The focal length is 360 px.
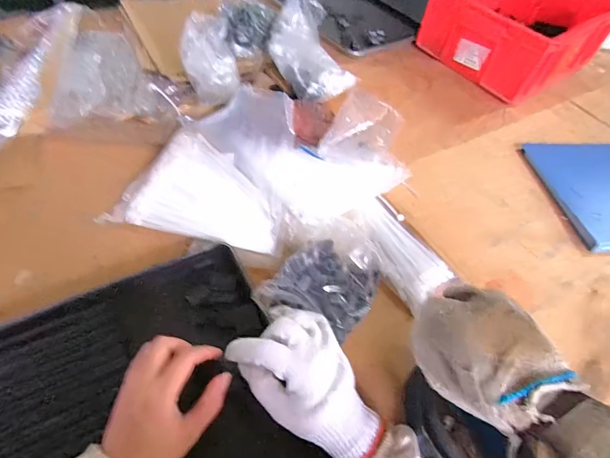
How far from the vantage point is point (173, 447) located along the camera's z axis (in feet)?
1.025

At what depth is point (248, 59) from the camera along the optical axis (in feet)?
2.440

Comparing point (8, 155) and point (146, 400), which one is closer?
point (146, 400)

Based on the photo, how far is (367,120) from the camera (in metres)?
0.613

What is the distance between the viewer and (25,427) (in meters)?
0.350

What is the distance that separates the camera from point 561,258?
528 millimetres

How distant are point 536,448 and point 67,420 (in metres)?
0.418

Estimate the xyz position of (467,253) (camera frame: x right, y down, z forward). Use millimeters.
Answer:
(244, 35, 535)

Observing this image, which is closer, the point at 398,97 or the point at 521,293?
the point at 521,293

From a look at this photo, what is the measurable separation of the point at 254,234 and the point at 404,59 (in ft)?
1.929

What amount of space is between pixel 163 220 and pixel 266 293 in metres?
0.192

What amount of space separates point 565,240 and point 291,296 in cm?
43.9

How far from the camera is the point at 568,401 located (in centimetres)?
29.4

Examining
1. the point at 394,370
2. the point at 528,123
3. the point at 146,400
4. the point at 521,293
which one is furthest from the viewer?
the point at 528,123

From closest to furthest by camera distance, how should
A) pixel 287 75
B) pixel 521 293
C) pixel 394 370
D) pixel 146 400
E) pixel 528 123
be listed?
pixel 146 400, pixel 394 370, pixel 521 293, pixel 287 75, pixel 528 123

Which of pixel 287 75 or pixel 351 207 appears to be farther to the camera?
pixel 287 75

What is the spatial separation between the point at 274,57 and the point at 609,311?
694 millimetres

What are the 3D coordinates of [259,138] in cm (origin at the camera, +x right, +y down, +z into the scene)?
(-7.0, -14.0, 54.7)

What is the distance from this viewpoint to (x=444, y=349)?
31.8cm

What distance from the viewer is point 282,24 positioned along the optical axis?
29.26 inches

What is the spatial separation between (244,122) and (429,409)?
0.460m

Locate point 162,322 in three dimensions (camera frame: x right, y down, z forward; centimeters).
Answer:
(-16.9, 11.0, 43.4)

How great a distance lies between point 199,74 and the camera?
0.615 metres
